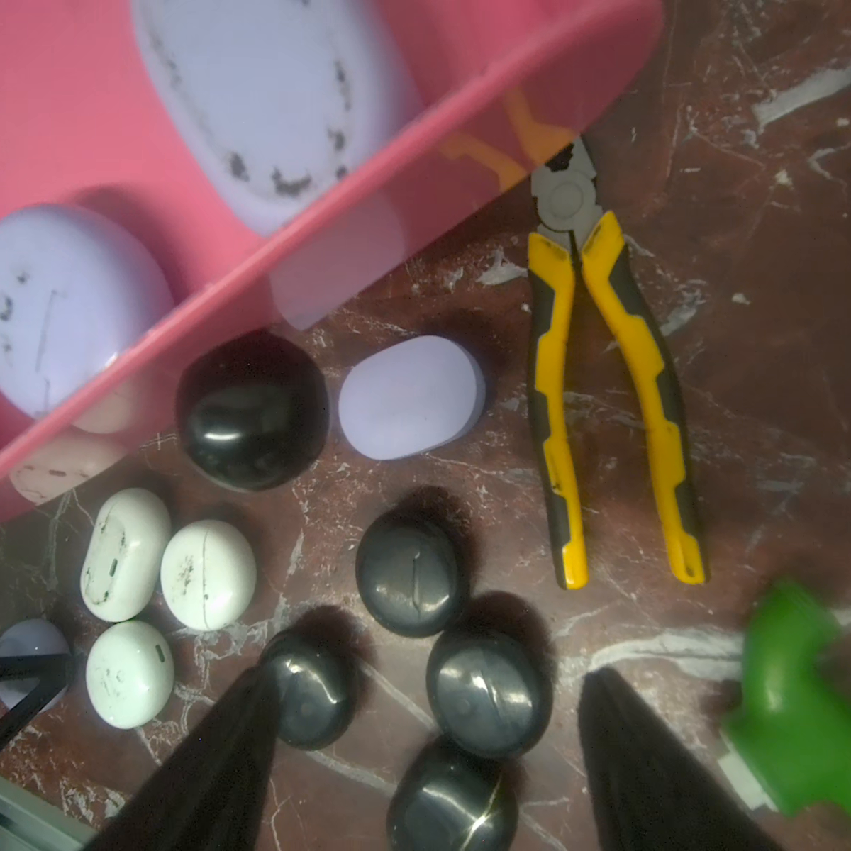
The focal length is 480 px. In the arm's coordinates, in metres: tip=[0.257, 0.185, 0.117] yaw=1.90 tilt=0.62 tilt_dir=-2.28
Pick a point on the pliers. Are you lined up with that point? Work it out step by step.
Pliers: pixel (576, 243)
Going straight down, the gripper lands at: (515, 567)
Error right in the image ≈ 0.026 m
Error up in the image ≈ 0.115 m
Image right, in the arm's axes = (cos(yaw), sin(yaw)) = (cos(1.90), sin(1.90)) = (-0.323, 0.946)
Image up, in the arm's axes = (-sin(yaw), cos(yaw)) = (-0.946, -0.323)
Move = error right × image right + error up × image up = 0.026 × (-0.323, 0.946) + 0.115 × (-0.946, -0.323) = (-0.117, -0.013) m
New position = tip + move = (0.257, 0.185) + (-0.117, -0.013) = (0.140, 0.172) m
Length of the move = √((-0.117)² + (-0.013)²) = 0.118 m
Lined up (within 0.02 m)? 0.118 ≥ 0.02, so no
